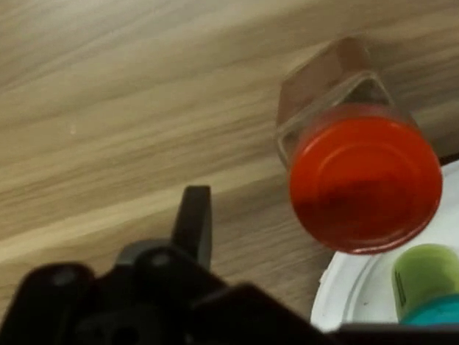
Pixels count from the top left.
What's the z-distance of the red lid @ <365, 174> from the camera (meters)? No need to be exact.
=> 0.15m
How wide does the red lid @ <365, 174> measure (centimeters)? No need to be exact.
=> 4cm
